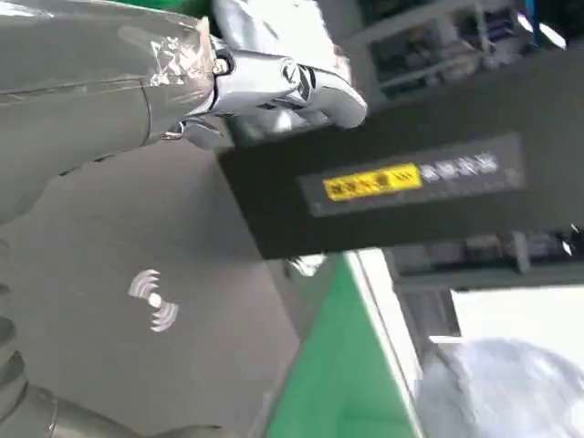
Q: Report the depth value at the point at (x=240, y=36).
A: ~428 mm
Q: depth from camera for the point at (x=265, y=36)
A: ~438 mm
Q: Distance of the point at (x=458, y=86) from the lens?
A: ~310 mm
